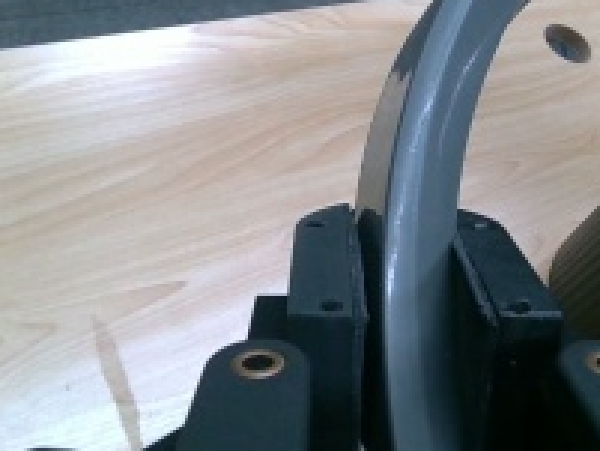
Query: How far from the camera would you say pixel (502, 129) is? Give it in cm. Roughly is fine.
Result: About 51 cm.
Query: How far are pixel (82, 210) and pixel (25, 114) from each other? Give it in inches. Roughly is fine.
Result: 3 in or so.
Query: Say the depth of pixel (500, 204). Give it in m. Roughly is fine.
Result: Roughly 0.47 m from the viewpoint.
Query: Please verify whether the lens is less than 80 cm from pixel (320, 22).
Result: yes
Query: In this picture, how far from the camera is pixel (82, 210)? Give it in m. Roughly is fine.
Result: The depth is 0.38 m.
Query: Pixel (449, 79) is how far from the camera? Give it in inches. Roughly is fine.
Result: Pixel (449, 79) sits about 4 in away.
